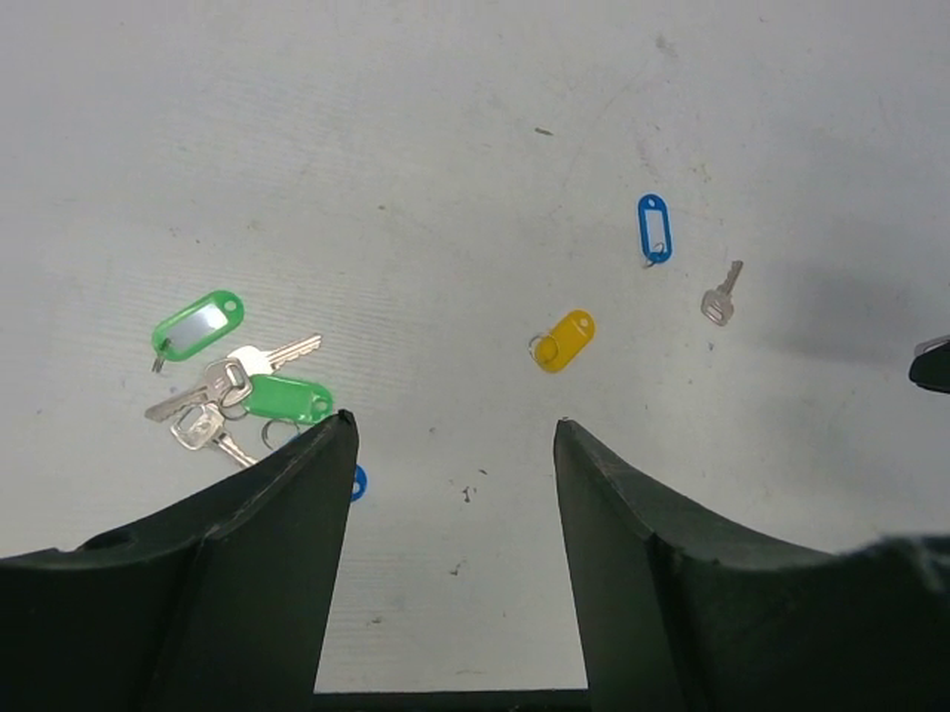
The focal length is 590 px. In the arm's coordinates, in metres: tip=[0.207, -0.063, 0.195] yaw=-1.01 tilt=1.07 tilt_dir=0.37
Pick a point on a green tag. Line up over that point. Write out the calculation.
Green tag: pixel (278, 396)
Spot straight below the gripper: (359, 441)
Gap right in the image ≈ -0.044 m
Gap up in the image ≈ 0.023 m
Image right, in the arm's axes = (cos(yaw), sin(yaw)) = (cos(-1.01), sin(-1.01)) = (0.532, -0.847)
Image up, in the arm's axes = (-sin(yaw), cos(yaw)) = (0.847, 0.532)
Move = gap right × image right + gap up × image up = -0.044 × (0.532, -0.847) + 0.023 × (0.847, 0.532) = (-0.004, 0.050) m
Target = tip + move = (0.207, -0.063) + (-0.004, 0.050) = (0.203, -0.013) m
Length of the move = √((-0.004)² + 0.050²) = 0.050 m
Lined up already (within 0.02 m)? 0.050 ≥ 0.02, so no
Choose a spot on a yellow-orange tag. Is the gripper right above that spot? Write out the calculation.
Yellow-orange tag: pixel (555, 349)
Spot straight below the gripper: (359, 441)
Gap right in the image ≈ 0.119 m
Gap up in the image ≈ 0.059 m
Image right, in the arm's axes = (cos(yaw), sin(yaw)) = (cos(-1.01), sin(-1.01)) = (0.532, -0.847)
Image up, in the arm's axes = (-sin(yaw), cos(yaw)) = (0.847, 0.532)
Move = gap right × image right + gap up × image up = 0.119 × (0.532, -0.847) + 0.059 × (0.847, 0.532) = (0.113, -0.069) m
Target = tip + move = (0.207, -0.063) + (0.113, -0.069) = (0.320, -0.132) m
Length of the move = √(0.113² + (-0.069)²) = 0.132 m
Lined up (within 0.02 m)? 0.132 ≥ 0.02, so no
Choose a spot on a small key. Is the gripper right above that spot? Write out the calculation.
Small key: pixel (717, 307)
Spot straight below the gripper: (359, 441)
Gap right in the image ≈ 0.243 m
Gap up in the image ≈ 0.096 m
Image right, in the arm's axes = (cos(yaw), sin(yaw)) = (cos(-1.01), sin(-1.01)) = (0.532, -0.847)
Image up, in the arm's axes = (-sin(yaw), cos(yaw)) = (0.847, 0.532)
Move = gap right × image right + gap up × image up = 0.243 × (0.532, -0.847) + 0.096 × (0.847, 0.532) = (0.211, -0.155) m
Target = tip + move = (0.207, -0.063) + (0.211, -0.155) = (0.418, -0.218) m
Length of the move = √(0.211² + (-0.155)²) = 0.262 m
Lined up (within 0.02 m)? 0.262 ≥ 0.02, so no
